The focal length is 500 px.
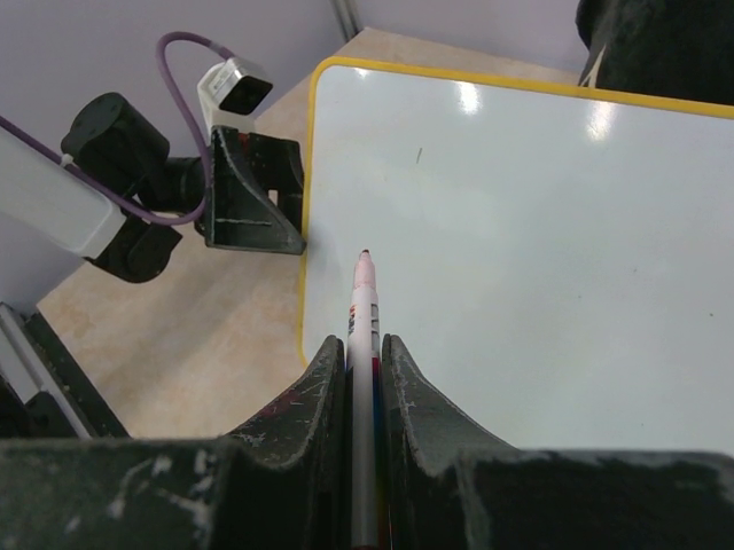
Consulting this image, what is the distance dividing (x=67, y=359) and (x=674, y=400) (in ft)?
2.155

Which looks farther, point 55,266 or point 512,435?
point 55,266

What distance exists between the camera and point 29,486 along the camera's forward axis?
0.032 m

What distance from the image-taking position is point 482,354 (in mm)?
344

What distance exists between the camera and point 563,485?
32mm

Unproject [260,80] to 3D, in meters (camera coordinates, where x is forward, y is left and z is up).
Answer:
(0.434, 0.092, 0.169)

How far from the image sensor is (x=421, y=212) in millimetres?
356

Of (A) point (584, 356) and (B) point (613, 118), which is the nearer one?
(B) point (613, 118)

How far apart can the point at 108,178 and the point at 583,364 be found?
15.87 inches

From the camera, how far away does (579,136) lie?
28.1cm

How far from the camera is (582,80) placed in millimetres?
444

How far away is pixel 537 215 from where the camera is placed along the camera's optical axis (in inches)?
12.00

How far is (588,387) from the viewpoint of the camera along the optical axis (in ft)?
1.028

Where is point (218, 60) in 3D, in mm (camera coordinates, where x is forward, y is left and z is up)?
(784, 233, 338)

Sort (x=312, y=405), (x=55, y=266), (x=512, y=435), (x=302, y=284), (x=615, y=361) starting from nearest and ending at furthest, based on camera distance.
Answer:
(x=312, y=405) < (x=615, y=361) < (x=512, y=435) < (x=302, y=284) < (x=55, y=266)

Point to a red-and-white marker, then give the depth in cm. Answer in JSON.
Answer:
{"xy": [361, 299], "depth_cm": 16.4}

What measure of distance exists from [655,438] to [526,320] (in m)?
0.106

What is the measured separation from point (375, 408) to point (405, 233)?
0.261 m
